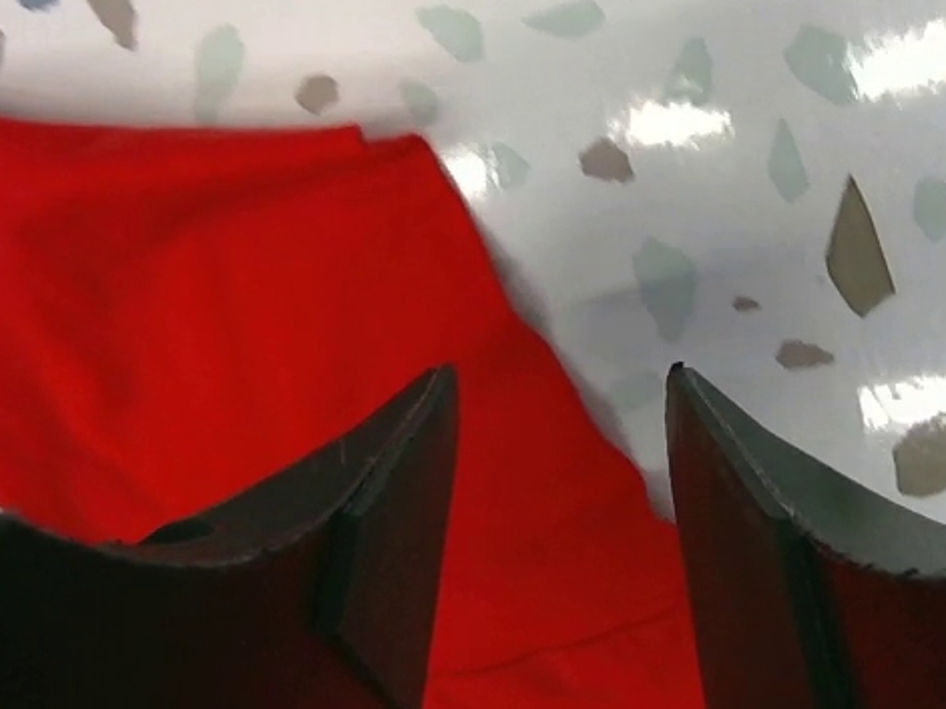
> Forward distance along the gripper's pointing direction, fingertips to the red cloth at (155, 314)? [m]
~0.036 m
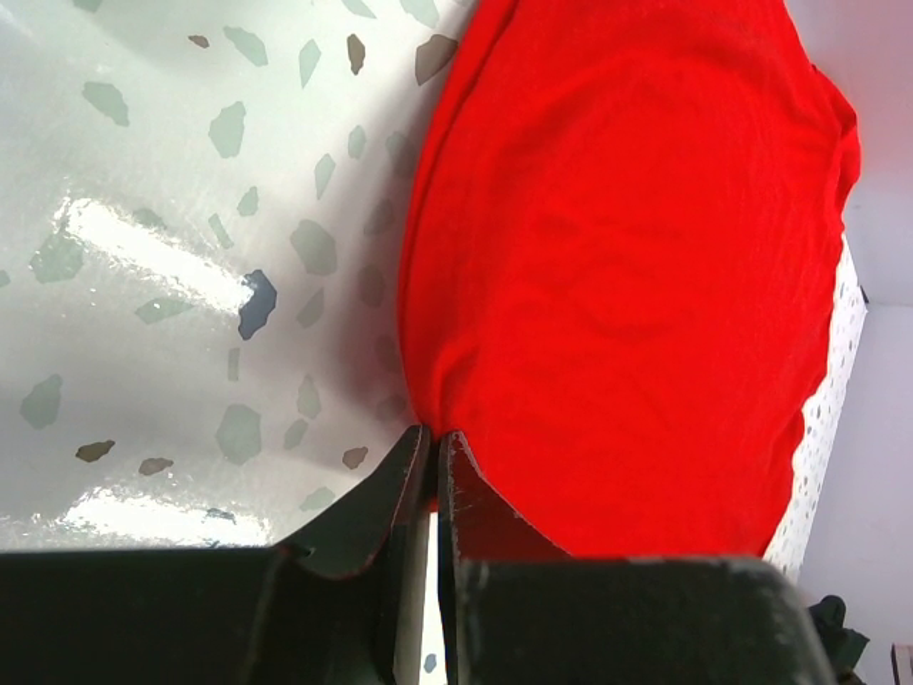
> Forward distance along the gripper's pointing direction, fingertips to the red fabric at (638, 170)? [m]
~0.192 m
